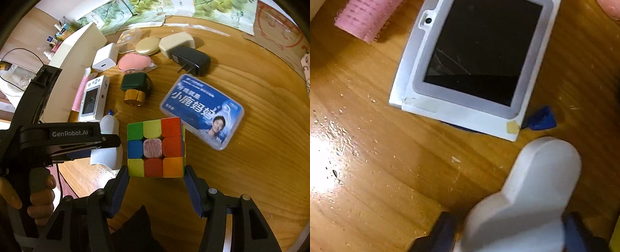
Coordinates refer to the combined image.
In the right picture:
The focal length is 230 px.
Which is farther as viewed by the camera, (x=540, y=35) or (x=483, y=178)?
(x=483, y=178)

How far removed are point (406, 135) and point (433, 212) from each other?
0.04 metres

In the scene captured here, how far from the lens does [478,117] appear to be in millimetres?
90

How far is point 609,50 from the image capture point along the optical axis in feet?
0.36

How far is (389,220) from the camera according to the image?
0.12 m

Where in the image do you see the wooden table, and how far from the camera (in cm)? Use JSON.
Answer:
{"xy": [351, 192], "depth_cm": 11.9}

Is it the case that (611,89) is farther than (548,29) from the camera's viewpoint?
Yes

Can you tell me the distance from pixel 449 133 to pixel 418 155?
20 millimetres

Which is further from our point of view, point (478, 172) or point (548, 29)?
point (478, 172)

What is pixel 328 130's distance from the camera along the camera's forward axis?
0.12 metres

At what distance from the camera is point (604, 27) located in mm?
110

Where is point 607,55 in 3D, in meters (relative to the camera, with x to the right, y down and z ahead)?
(0.080, -0.045, 0.111)

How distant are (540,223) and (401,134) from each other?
8.3 centimetres

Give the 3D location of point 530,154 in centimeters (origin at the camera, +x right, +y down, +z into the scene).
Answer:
(3.0, 1.3, 10.1)

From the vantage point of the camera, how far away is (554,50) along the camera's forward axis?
112 mm

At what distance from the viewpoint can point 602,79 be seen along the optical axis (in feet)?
0.37

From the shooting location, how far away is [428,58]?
8.8 centimetres

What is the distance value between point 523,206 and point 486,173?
0.090ft
